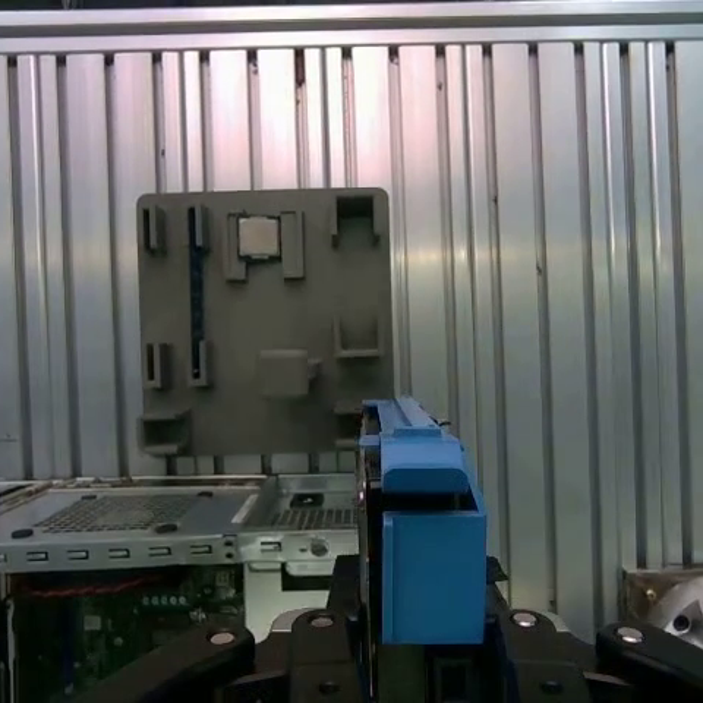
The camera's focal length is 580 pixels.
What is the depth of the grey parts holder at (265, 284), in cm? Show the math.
Real size ≈ 21.7 cm
Edges: (262, 191), (267, 453)
Size in the image = √((267 - 262)² + (453 - 191)²) = 262 px
Distance from the camera = focal length · real size / size in the image = 580 · 21.7 / 262 = 48.0 cm
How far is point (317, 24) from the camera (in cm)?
49.0
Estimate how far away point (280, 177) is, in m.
0.49
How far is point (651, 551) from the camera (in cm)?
49.9
